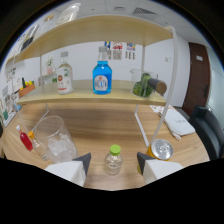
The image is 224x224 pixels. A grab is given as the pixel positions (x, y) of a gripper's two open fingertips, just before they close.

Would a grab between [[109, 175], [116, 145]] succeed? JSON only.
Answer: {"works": true}

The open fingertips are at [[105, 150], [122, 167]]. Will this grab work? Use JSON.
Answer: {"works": true}

